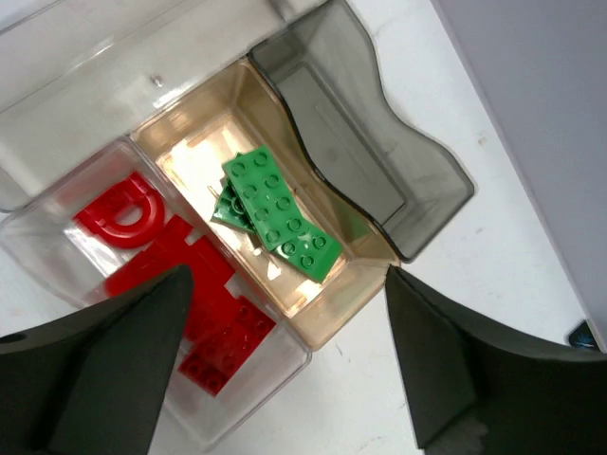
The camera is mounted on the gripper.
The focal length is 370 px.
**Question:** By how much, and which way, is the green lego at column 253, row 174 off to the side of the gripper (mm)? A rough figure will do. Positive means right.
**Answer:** -27

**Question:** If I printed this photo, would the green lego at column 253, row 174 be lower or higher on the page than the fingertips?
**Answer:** higher

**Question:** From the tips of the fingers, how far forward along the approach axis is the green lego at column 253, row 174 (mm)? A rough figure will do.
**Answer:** 99

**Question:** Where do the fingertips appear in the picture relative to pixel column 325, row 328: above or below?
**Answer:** above

